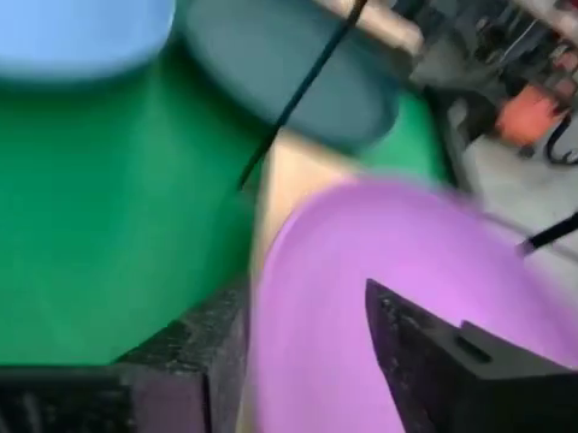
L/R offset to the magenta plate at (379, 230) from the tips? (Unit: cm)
Should be 4.7 centimeters to the right.
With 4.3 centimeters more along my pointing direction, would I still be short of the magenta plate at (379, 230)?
Yep.
